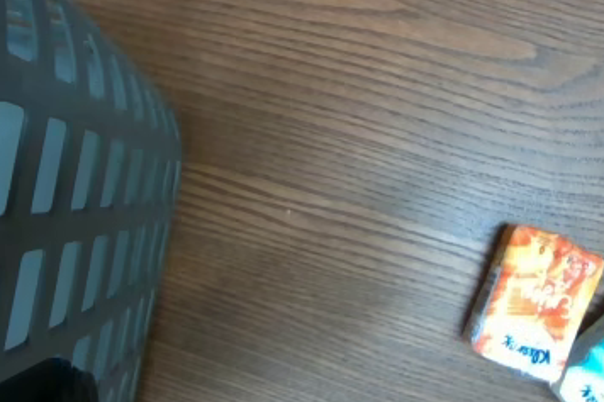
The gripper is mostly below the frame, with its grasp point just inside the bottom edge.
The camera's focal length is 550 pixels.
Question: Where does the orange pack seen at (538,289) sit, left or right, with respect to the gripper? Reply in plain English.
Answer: The side of the gripper that the orange pack seen at (538,289) is on is the right.

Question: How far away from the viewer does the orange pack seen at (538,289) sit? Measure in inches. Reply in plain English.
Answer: From where the picture was taken, the orange pack seen at (538,289) is about 11.9 in away.

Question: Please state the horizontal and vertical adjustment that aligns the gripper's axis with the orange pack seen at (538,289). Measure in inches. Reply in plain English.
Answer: Aligning the claw with the orange pack seen at (538,289) in the gripper frame takes 4.2 in to the right and 4.2 in down.

